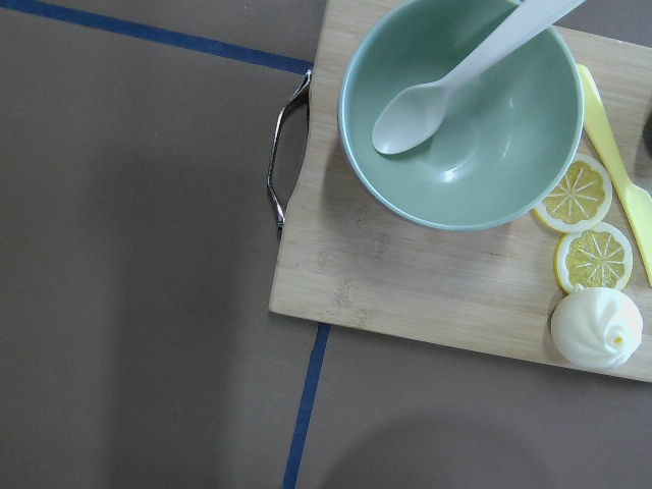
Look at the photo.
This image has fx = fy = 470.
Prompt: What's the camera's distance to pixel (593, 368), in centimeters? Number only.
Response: 33.3

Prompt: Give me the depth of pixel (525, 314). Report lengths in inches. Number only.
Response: 13.7

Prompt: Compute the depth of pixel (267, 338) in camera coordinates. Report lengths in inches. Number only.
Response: 13.8

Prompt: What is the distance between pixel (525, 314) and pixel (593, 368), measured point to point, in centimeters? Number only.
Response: 5.8

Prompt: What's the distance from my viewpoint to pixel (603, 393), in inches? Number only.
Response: 14.3

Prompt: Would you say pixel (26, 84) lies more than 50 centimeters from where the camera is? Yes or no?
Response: no

